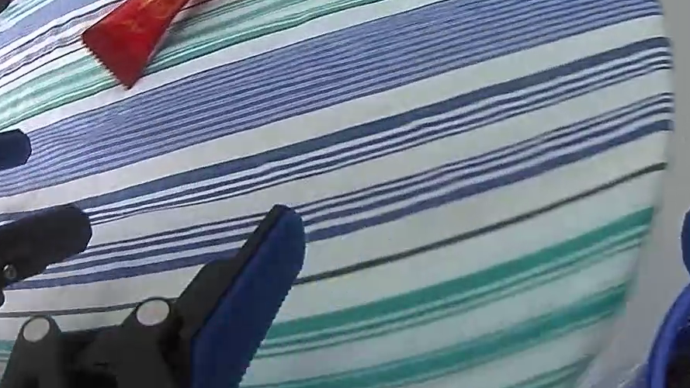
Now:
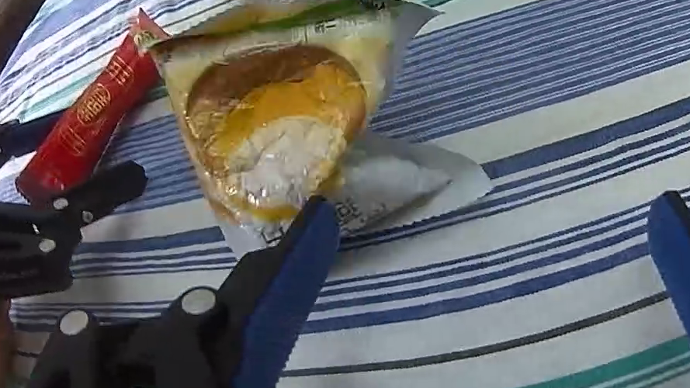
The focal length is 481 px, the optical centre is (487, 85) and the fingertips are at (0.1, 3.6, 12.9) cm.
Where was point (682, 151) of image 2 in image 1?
[472, 128]
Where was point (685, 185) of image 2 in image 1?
[469, 155]
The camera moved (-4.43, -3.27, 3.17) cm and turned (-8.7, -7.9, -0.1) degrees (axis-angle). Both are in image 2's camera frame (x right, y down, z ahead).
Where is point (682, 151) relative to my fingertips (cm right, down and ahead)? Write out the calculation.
Same point in image 1: (472, 128)
Lens distortion: too large to triangulate
Estimated depth: about 14.7 cm
Right of the camera: about 6.4 cm
Down from the camera: about 2.2 cm
Offset = (right, down, depth) - fingertips = (6.4, 2.2, 14.7) - (0.1, 3.6, 12.9) = (6.3, -1.4, 1.8) cm
Would the fingertips close on that exact spot? no
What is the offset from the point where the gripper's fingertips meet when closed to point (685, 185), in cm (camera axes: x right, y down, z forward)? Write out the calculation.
Same point in image 1: (469, 155)
Lens distortion: too large to triangulate
Estimated depth: about 14.0 cm
Right of the camera: about 6.2 cm
Down from the camera: about 3.1 cm
Offset = (right, down, depth) - fingertips = (6.2, 3.1, 14.0) - (0.1, 3.6, 12.9) = (6.1, -0.5, 1.1) cm
Would the fingertips close on that exact spot? no
